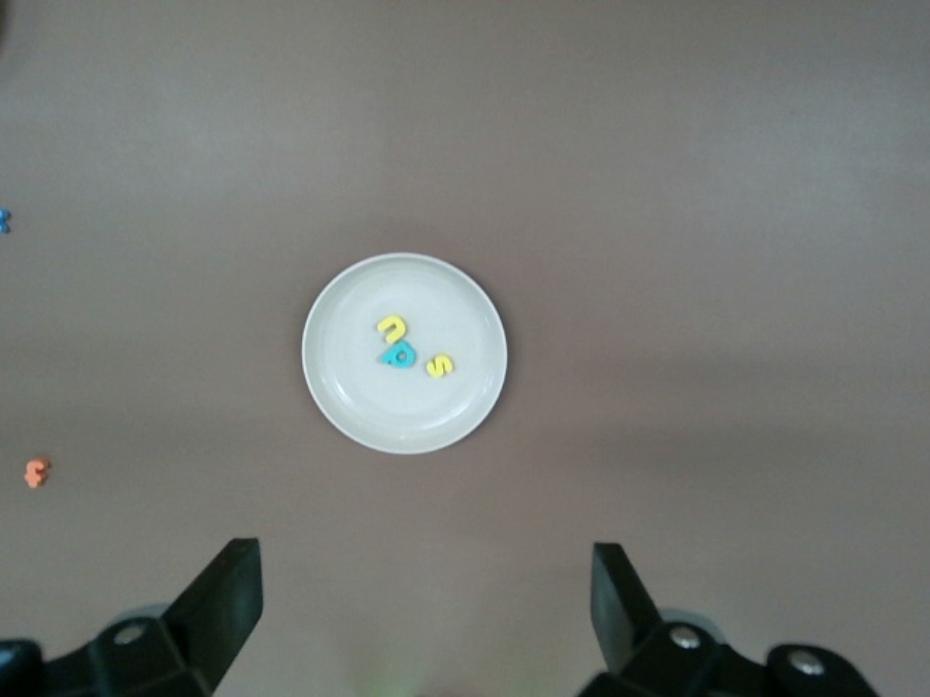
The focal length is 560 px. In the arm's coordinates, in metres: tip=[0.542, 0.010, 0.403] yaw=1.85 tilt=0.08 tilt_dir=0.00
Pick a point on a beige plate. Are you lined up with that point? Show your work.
Beige plate: at (349, 397)
Where the gripper would land: (462, 334)
Error right in the picture: about -0.114 m
Error up in the picture: about -0.062 m
Picture right, in the arm's axes = (cos(yaw), sin(yaw)) = (cos(1.85), sin(1.85)) = (-0.276, 0.961)
Picture up, in the arm's axes = (-sin(yaw), cos(yaw)) = (-0.961, -0.276)
Move = error right * picture right + error up * picture up = -0.114 * (-0.276, 0.961) + (-0.062) * (-0.961, -0.276) = (0.091, -0.092) m
New position = tip + move = (0.542, 0.010) + (0.091, -0.092) = (0.633, -0.082) m
Length of the move = sqrt(0.091^2 + (-0.092)^2) = 0.129 m
Lined up (within 0.02 m)? 0.129 >= 0.02, so no
